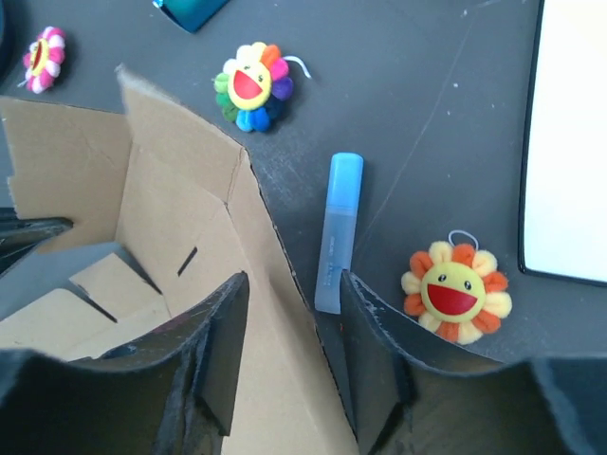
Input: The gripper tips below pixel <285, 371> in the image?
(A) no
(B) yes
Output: A
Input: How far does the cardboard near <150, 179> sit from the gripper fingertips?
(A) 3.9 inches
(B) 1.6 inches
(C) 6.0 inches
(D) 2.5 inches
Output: C
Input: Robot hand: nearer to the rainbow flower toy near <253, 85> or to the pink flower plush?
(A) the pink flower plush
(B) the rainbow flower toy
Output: B
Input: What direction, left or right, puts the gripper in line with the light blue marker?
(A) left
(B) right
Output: B
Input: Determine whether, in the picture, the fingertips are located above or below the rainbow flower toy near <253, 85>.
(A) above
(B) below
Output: B
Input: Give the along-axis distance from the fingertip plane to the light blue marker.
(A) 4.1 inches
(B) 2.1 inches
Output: A
